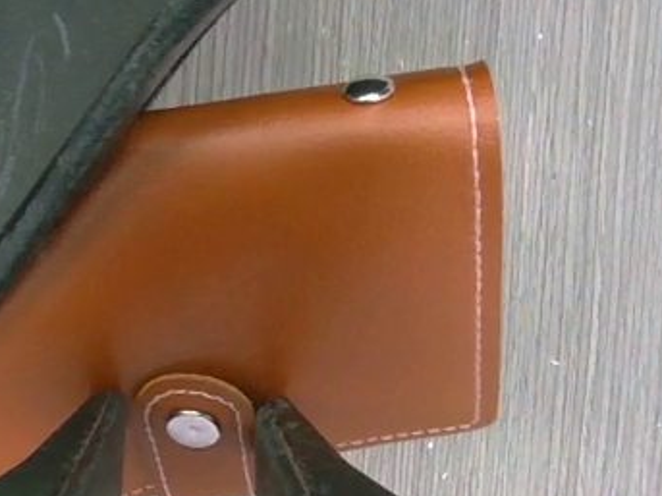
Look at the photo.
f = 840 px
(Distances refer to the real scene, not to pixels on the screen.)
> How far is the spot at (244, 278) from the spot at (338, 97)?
3.1 cm
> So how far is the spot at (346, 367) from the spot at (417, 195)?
3.4 cm
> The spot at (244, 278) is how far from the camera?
13.0 cm
